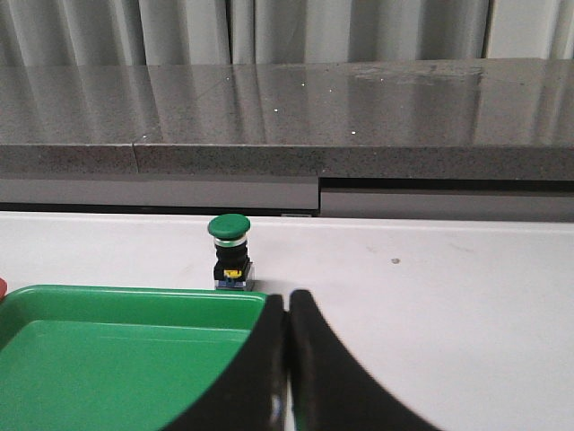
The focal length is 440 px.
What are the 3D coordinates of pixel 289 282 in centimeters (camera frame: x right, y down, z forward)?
(0.5, 7.7, 44.0)

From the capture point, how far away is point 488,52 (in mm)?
1056

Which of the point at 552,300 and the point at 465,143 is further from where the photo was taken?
the point at 465,143

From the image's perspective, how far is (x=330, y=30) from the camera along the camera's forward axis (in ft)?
3.385

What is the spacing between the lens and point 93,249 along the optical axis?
512 mm

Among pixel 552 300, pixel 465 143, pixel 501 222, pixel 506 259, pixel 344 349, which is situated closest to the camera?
pixel 344 349

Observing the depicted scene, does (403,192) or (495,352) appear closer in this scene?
(495,352)

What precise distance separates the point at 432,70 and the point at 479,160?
1.606 ft

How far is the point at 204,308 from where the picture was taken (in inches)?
14.98

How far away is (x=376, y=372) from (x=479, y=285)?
157 mm

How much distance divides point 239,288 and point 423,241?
224mm

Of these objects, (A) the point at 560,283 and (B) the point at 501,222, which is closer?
(A) the point at 560,283

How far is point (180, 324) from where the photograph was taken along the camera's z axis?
0.384 meters

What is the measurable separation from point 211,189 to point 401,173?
0.235m

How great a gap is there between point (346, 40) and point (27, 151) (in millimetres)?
742

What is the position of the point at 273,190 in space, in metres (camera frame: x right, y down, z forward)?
(-0.014, -0.018, 0.558)

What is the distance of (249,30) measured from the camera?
3.386 ft

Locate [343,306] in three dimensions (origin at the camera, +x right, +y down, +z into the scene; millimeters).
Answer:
(54, 93, 404)

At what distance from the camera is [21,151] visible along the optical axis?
0.551 meters

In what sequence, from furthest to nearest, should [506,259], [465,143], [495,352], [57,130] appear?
[57,130], [465,143], [506,259], [495,352]

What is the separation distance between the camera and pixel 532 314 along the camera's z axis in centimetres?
38.8

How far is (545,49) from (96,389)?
1103 mm

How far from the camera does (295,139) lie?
533 millimetres
